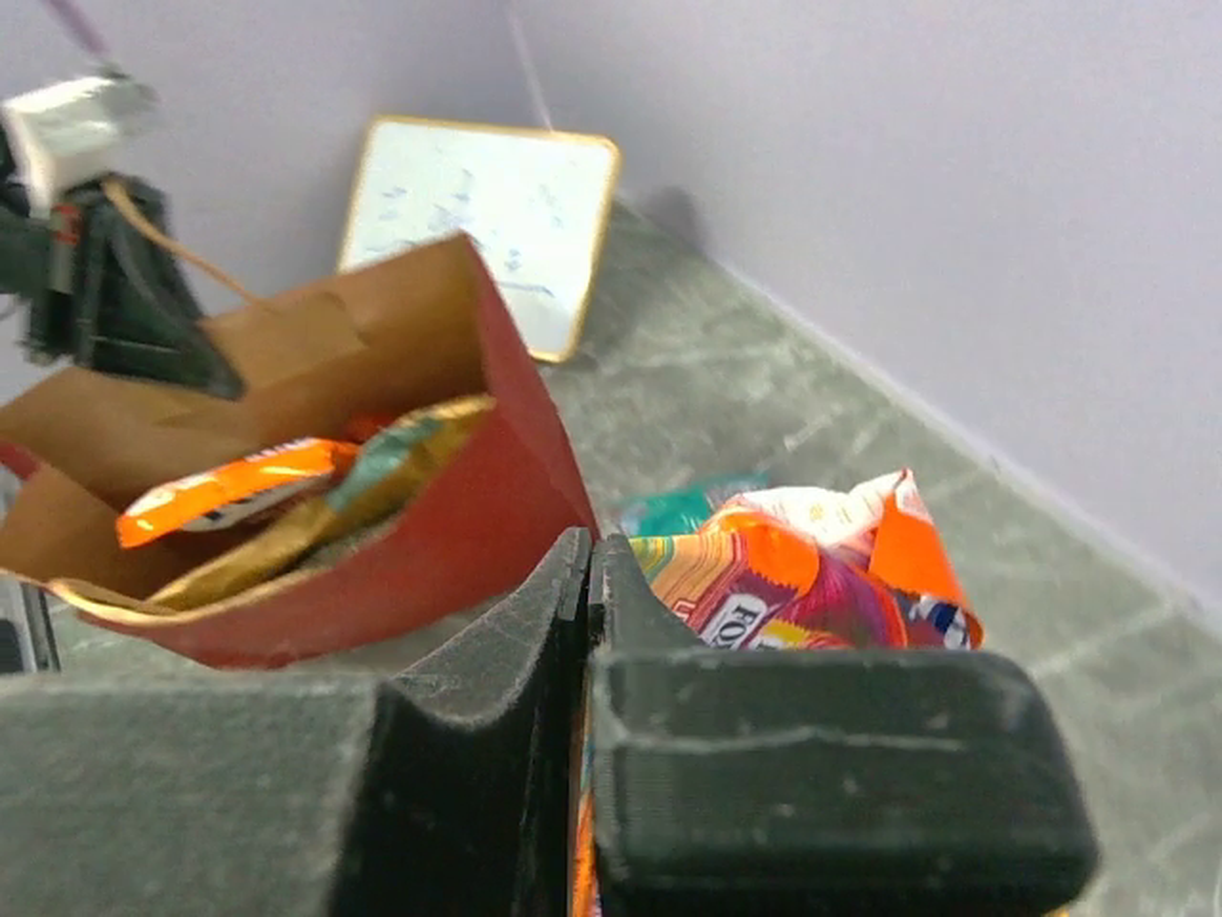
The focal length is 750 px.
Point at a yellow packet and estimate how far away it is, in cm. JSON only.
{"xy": [409, 453], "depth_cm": 45.5}
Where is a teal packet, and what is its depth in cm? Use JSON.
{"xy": [680, 511], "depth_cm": 59.1}
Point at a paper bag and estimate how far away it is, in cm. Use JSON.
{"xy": [388, 339], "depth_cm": 46.3}
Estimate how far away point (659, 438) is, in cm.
66.5
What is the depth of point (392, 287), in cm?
43.6
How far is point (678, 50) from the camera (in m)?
0.627
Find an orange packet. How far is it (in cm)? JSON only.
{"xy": [252, 488], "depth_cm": 41.3}
